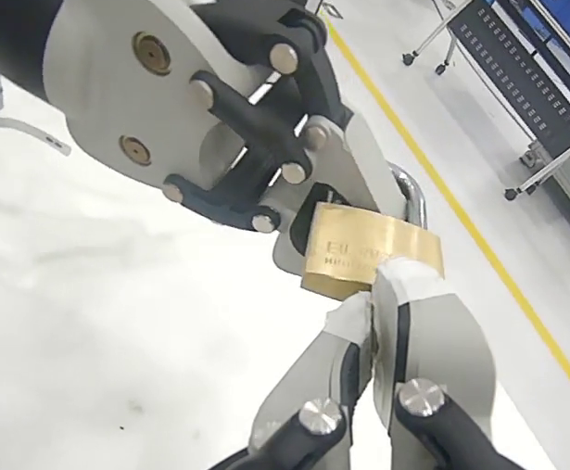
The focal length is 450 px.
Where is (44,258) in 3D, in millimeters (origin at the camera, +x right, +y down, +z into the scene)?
(-153, 14, 302)

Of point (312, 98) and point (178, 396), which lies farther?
point (178, 396)

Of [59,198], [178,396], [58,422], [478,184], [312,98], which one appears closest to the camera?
[312,98]

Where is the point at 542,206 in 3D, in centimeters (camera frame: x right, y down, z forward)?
(176.1, -22.4, 279.8)

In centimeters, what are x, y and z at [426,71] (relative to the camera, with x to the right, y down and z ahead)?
(100.3, -115.0, 306.9)

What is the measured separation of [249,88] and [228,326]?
219mm

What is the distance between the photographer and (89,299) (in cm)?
29.7

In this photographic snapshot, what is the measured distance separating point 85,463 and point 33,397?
0.05 meters

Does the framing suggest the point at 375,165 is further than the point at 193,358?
No

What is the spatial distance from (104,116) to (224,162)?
40 millimetres

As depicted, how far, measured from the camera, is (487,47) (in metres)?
2.59

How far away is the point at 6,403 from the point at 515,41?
2.96 meters

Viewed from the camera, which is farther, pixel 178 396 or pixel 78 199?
pixel 78 199

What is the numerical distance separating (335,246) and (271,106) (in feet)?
0.16

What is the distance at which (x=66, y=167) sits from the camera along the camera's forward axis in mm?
352

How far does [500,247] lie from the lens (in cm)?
212.9

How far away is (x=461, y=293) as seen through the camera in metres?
1.72

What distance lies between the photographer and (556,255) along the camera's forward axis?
2.45m

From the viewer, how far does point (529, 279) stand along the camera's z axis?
209.7 centimetres

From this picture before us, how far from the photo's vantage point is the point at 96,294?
30.1 centimetres

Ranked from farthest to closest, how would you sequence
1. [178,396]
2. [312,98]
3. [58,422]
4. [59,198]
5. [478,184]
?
1. [478,184]
2. [59,198]
3. [178,396]
4. [58,422]
5. [312,98]

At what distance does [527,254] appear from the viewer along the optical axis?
2.25 metres

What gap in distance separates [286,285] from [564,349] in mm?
2066
